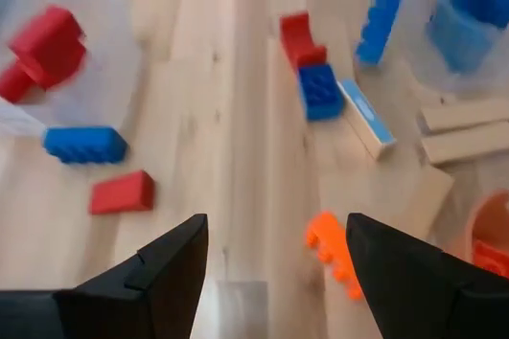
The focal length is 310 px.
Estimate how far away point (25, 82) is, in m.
0.319
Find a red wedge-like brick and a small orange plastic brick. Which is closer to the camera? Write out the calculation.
Red wedge-like brick: at (121, 192), depth ≈ 26.7 cm
Small orange plastic brick: at (334, 248), depth ≈ 21.6 cm
Depths: 21.6 < 26.7
Answer: small orange plastic brick
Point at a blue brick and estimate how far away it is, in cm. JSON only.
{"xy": [84, 144], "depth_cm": 27.4}
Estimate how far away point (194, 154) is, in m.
0.295
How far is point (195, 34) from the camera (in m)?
0.361
